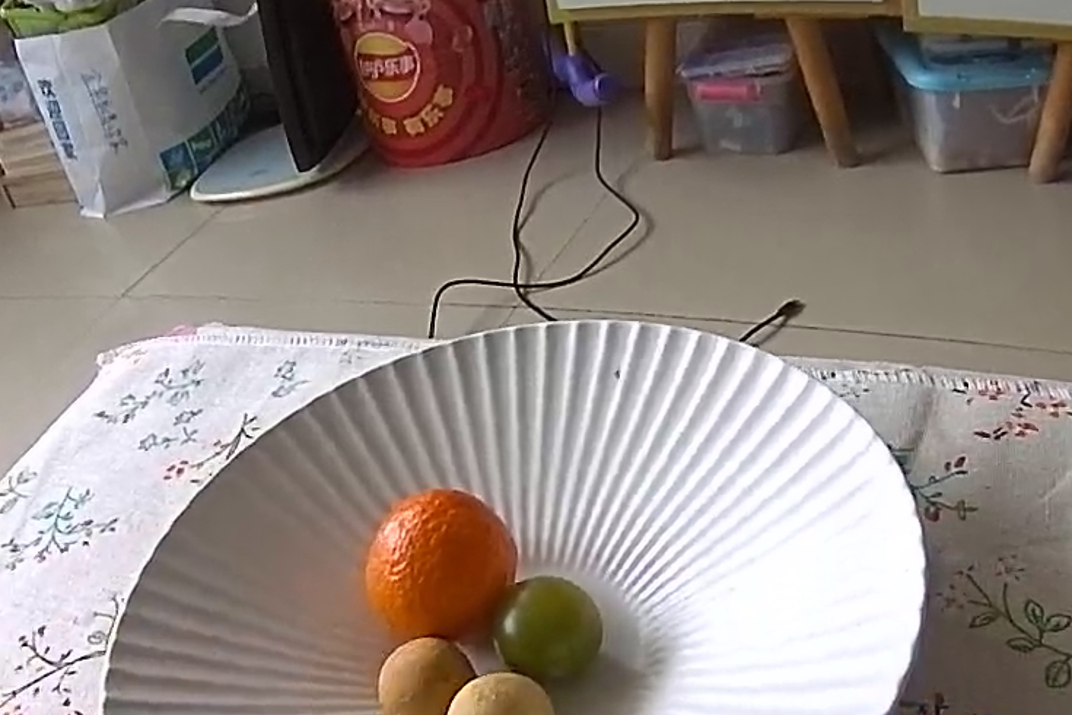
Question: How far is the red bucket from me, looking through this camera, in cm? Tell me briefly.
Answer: The z-distance from the camera to the red bucket is 119.7 cm.

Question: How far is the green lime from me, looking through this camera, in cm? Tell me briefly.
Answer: The z-distance from the camera to the green lime is 25.8 cm.

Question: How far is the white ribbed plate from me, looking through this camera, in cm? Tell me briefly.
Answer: The z-distance from the camera to the white ribbed plate is 28.3 cm.

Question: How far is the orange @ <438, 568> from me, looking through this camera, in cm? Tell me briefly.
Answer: The z-distance from the camera to the orange @ <438, 568> is 25.8 cm.

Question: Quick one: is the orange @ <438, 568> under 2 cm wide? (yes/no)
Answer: no

